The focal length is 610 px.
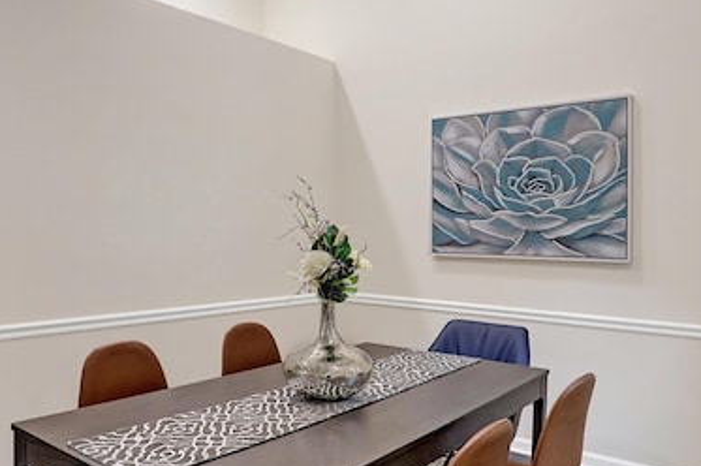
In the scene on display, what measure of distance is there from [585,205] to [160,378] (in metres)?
2.45

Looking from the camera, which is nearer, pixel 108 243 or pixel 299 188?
pixel 108 243

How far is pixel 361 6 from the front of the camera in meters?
4.45

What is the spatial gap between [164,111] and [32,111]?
0.77 m

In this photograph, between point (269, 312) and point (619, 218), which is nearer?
point (619, 218)

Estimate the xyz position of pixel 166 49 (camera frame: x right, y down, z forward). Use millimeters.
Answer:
(-1038, -1027, 3366)

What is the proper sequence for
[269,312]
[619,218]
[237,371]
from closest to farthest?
[237,371] → [619,218] → [269,312]

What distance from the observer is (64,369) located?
2.89 metres

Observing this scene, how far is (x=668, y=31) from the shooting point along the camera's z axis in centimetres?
331

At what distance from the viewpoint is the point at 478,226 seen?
3866mm

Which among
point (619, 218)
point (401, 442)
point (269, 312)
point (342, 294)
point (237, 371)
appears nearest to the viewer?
point (401, 442)

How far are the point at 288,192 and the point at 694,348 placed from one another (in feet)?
8.32

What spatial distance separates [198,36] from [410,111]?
4.89 feet

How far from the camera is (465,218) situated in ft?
12.9

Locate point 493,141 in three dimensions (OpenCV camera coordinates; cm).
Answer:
(85, -55, 379)

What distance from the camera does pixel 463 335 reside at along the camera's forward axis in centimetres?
314

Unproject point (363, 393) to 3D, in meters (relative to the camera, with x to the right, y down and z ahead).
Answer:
(0.04, 0.57, 2.17)

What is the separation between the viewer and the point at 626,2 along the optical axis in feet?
11.2

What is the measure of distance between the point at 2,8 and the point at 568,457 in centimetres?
293

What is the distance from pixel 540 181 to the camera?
3.63 metres

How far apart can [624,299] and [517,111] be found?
1217mm

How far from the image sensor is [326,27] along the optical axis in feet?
15.3

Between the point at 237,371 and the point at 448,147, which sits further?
the point at 448,147
